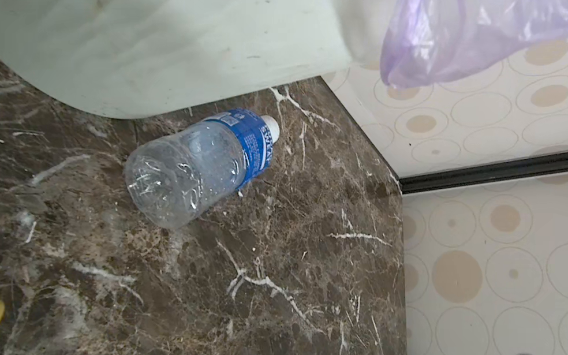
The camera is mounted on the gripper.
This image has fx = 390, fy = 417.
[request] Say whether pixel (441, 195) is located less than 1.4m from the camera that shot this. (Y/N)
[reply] Y
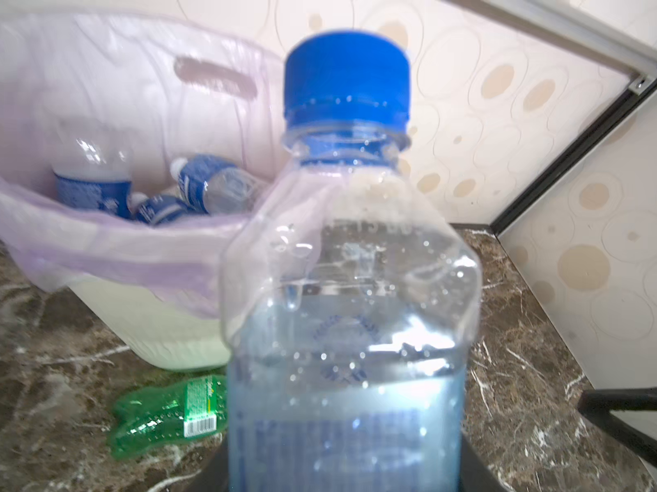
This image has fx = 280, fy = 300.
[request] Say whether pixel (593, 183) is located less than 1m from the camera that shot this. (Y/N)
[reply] Y
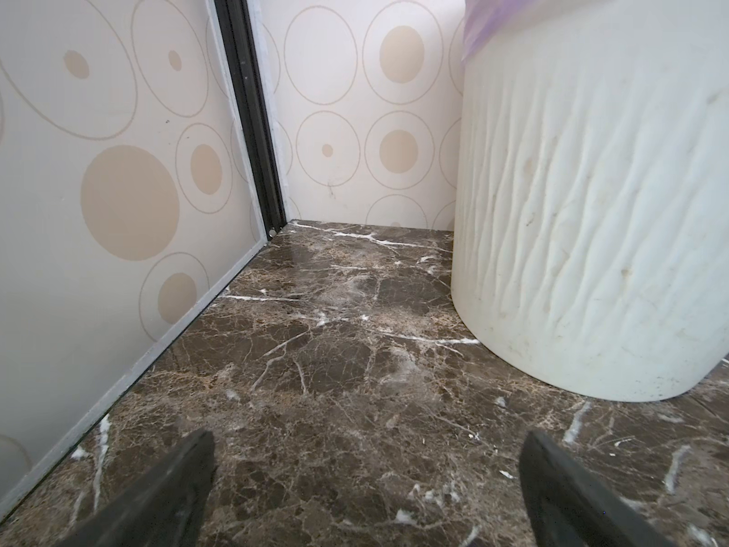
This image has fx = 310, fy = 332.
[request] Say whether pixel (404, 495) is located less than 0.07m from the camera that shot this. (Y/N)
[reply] N
